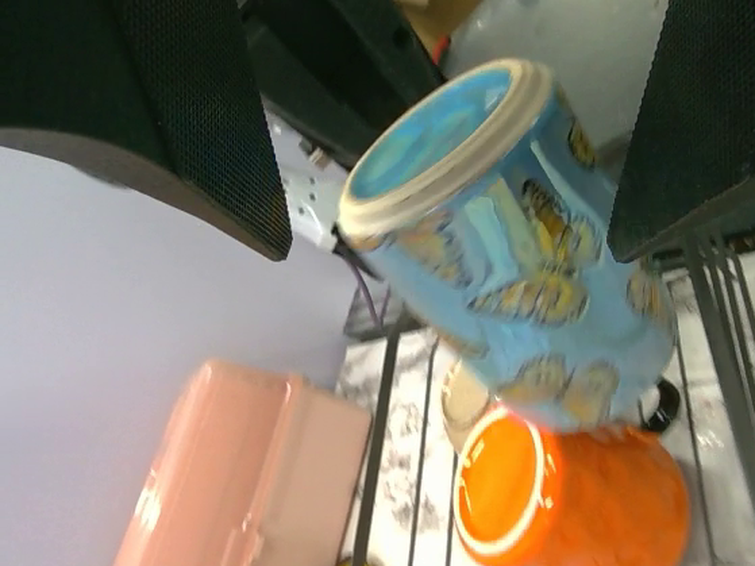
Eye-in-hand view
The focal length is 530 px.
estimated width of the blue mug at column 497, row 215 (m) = 0.075
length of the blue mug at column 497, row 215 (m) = 0.141
